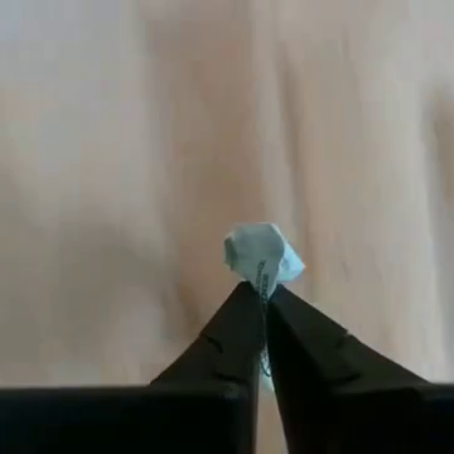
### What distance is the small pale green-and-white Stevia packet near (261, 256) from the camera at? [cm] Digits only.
11.7

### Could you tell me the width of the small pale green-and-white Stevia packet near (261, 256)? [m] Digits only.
0.022

